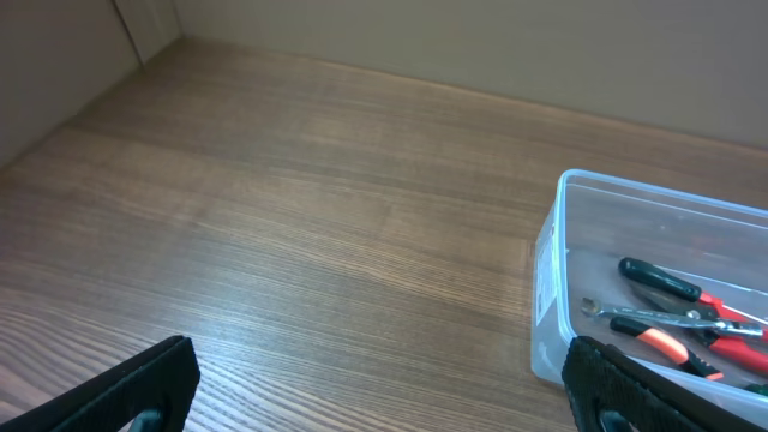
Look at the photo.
Project the fingertip-to-container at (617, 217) vector onto the approach axis: how long is it in centimeters? Return JSON.

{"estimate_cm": 28.0}

lateral offset of the container from the gripper fingers in centimeters? Return JSON. Count right as positive.

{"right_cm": 23.6}

